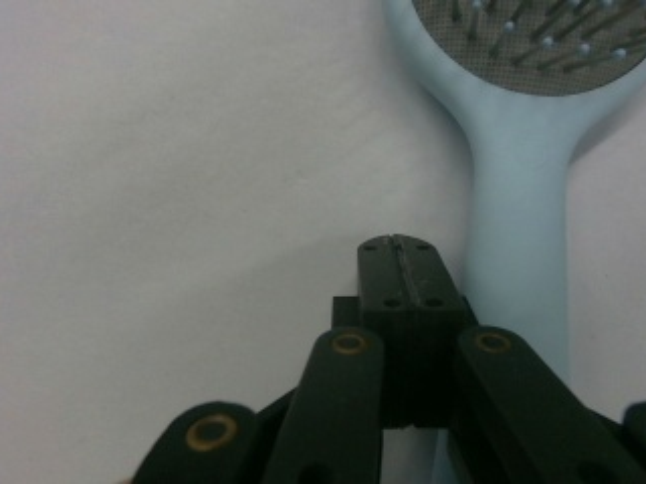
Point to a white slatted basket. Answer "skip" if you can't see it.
skip
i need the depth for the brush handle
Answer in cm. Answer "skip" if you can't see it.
8.2
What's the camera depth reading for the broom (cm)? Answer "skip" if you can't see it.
skip
